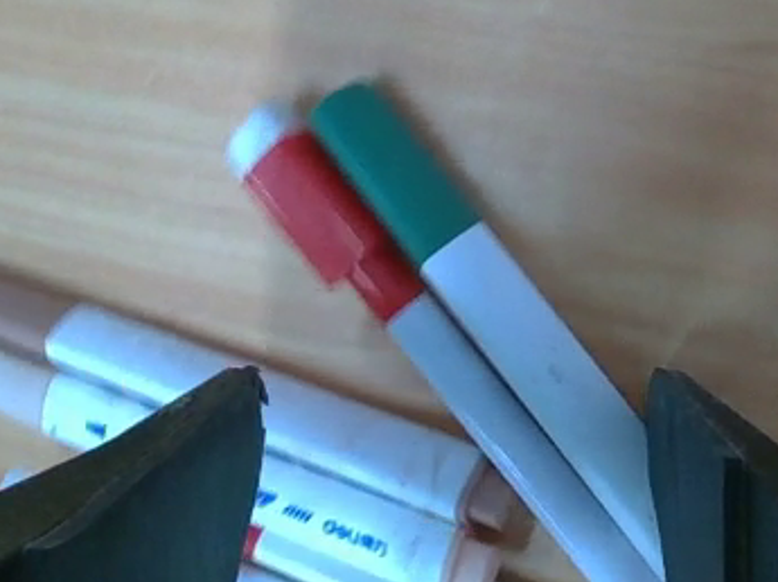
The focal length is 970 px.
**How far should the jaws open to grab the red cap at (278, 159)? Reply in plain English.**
Something like 1.3 cm.

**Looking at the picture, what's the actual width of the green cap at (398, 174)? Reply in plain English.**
roughly 1.2 cm

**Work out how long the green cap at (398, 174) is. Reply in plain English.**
Best guess, 3.0 cm.

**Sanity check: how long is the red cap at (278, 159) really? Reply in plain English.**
That's around 4.2 cm.

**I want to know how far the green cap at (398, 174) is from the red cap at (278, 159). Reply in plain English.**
That's roughly 2.1 cm.

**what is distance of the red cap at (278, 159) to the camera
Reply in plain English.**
Close to 15.8 cm.

